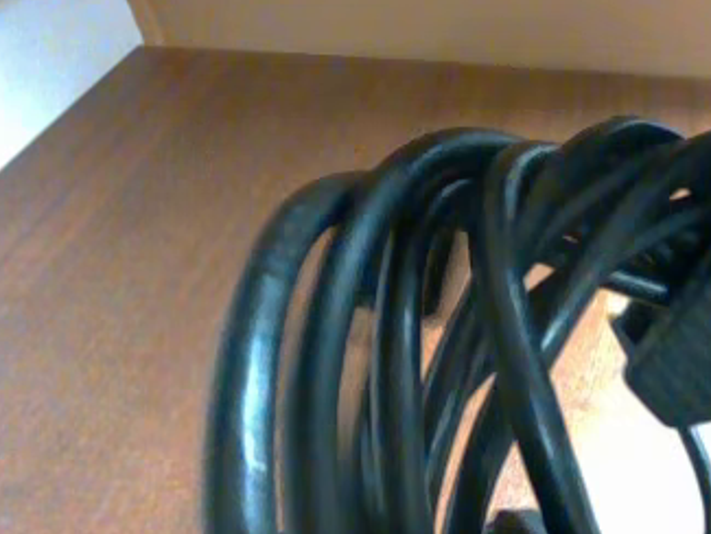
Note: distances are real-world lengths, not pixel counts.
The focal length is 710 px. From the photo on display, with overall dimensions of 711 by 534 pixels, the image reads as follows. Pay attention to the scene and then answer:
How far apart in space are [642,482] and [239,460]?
1.271 ft

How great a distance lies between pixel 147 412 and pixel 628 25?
22.72 inches

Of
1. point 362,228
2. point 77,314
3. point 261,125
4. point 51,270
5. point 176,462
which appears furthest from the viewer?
point 261,125

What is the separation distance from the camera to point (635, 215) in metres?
0.104

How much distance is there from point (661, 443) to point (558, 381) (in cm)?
7.6

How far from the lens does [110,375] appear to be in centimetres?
53.3

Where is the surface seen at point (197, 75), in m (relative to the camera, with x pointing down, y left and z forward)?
(-0.221, 0.180, 0.855)

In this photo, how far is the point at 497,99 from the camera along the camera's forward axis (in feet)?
2.374

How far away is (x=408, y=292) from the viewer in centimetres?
10.2

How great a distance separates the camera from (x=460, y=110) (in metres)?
0.720

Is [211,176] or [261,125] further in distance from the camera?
[261,125]

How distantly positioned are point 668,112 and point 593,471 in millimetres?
405

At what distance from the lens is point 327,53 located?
85.2 centimetres

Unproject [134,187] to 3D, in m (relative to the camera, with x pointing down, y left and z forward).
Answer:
(-0.076, 0.208, 0.705)

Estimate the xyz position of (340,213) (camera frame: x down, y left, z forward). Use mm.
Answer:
(-8, 2, 102)

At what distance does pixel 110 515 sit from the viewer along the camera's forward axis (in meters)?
0.447

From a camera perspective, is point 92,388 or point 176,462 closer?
point 176,462

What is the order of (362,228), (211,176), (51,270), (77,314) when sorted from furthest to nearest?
1. (211,176)
2. (51,270)
3. (77,314)
4. (362,228)

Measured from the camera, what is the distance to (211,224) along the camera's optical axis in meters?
0.644

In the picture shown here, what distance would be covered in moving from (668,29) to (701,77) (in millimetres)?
62

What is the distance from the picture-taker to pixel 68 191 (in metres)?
0.715

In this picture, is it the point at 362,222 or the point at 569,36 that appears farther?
the point at 569,36
